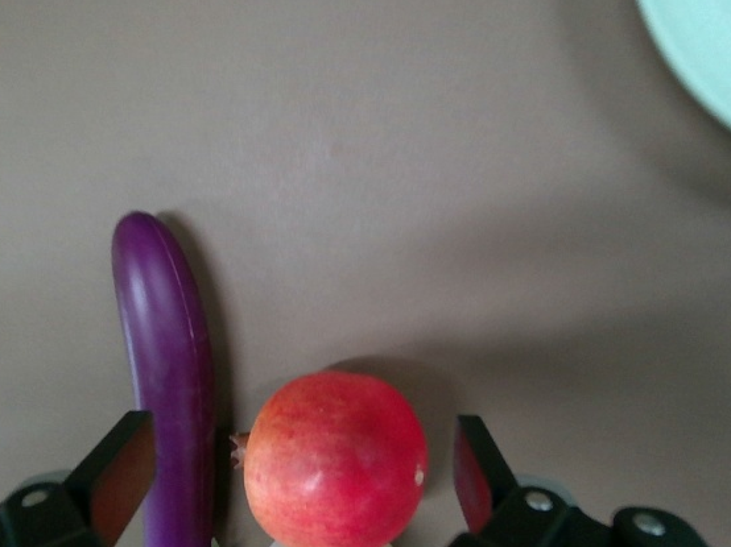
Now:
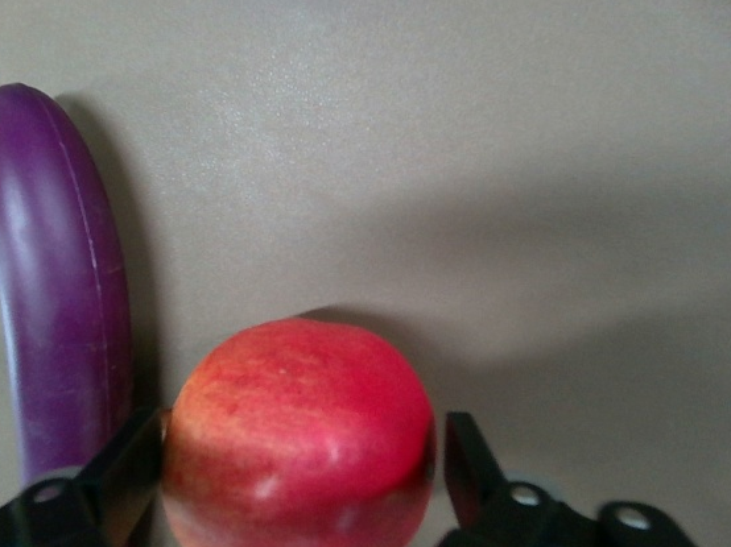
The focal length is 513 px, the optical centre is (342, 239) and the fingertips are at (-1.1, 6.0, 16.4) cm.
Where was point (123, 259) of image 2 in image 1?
[207, 329]
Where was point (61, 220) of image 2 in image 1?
[169, 305]
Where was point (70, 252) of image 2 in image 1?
[176, 327]
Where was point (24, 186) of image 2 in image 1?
[144, 283]
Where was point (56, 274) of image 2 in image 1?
[167, 343]
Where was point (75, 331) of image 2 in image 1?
[180, 381]
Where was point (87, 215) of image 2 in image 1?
[186, 301]
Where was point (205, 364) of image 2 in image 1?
[270, 404]
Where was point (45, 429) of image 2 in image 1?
[161, 448]
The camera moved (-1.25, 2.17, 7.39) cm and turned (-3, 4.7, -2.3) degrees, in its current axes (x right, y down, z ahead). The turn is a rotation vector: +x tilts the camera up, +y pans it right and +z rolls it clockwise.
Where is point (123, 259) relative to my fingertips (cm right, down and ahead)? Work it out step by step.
In image 1: (207, 329)
Lens distortion: small
With the camera's turn undone = (207, 329) rotated by (3, -4.7, 2.3) degrees = (159, 297)
Shift in y = 297 - 259 = 38 px
Pixels from centre = 297 - 239 = 58 px
Depth = (focal length * move down - pixels from centre * move ahead) / shift = (513 * 2.17 - 58 * 7.39) / 38 = (1113.21 - 428.62) / 38 = 684.59 / 38 = 18.0 cm
Right of the camera = (x - centre x) * depth / focal length = (123 - 342) * 18.0 / 513 = -7.7 cm
Down from the camera = (y - centre y) * depth / focal length = (259 - 239) * 18.0 / 513 = 0.7 cm
Offset = (right, down, depth) - fingertips = (-7.7, 0.7, 18.0) - (-1.1, 6.0, 16.4) = (-6.6, -5.3, 1.6) cm
Would the fingertips close on that exact spot? no
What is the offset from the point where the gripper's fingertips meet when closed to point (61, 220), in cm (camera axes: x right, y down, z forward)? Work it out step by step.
In image 1: (169, 305)
Lens distortion: small
With the camera's turn undone = (169, 305) rotated by (3, -4.7, 2.3) degrees = (120, 271)
Shift in x = 120 - 61 = 59 px
Pixels from centre = 120 - 342 = -222 px
Depth = (focal length * move right - pixels from centre * move ahead) / shift = (513 * (-1.25) - (-222) * 7.39) / 59 = (-641.25 - (-1640.58)) / 59 = 999.33 / 59 = 16.9 cm
Right of the camera = (x - centre x) * depth / focal length = (61 - 342) * 16.9 / 513 = -9.3 cm
Down from the camera = (y - centre y) * depth / focal length = (220 - 239) * 16.9 / 513 = -0.6 cm
Offset = (right, down, depth) - fingertips = (-9.3, -0.6, 16.9) - (-1.1, 6.0, 16.4) = (-8.2, -6.6, 0.5) cm
Would the fingertips close on that exact spot? no
